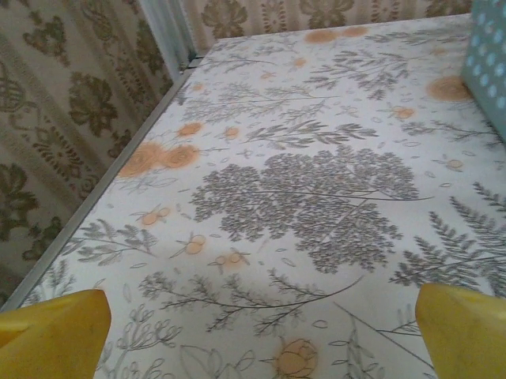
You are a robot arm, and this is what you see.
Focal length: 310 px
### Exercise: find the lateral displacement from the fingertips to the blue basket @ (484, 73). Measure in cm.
Estimate: 16.1 centimetres right.

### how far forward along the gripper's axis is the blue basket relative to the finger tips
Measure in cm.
The blue basket: 16.4 centimetres.

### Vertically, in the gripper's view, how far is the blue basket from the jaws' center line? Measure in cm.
Around 5.2 centimetres up, I think.

